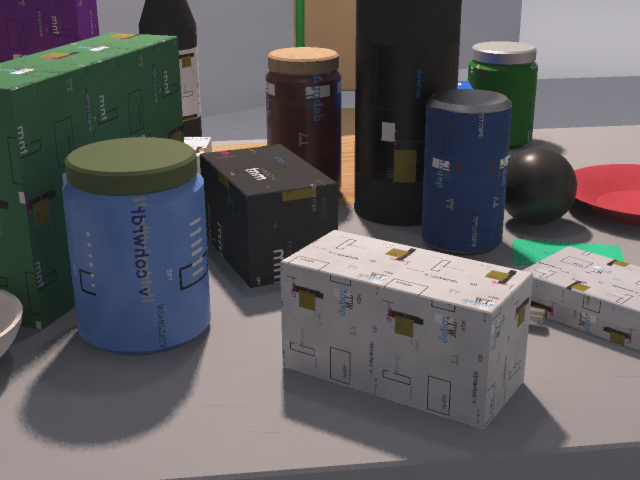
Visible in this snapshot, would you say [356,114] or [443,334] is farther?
[356,114]

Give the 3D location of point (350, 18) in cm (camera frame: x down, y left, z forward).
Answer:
(-68.1, -9.4, 283.0)

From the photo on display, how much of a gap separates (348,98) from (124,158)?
4.619 m

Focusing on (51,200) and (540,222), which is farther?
(540,222)

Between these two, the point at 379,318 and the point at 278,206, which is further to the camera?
the point at 278,206

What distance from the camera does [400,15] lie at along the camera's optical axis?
732mm

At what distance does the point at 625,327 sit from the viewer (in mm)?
588

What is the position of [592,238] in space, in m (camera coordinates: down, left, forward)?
(-0.001, -0.228, 0.769)

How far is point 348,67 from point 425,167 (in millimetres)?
2205

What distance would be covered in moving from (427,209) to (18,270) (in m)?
0.318

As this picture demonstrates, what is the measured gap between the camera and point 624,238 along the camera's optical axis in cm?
76.9

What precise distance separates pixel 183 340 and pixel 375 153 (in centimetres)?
27.4

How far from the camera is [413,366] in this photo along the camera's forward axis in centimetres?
51.5

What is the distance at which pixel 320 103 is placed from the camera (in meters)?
0.819

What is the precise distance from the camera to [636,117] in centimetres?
468.7

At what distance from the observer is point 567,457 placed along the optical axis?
0.489m

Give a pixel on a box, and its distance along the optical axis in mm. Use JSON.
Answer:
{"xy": [61, 121], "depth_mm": 608}

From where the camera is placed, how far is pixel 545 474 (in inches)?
19.34
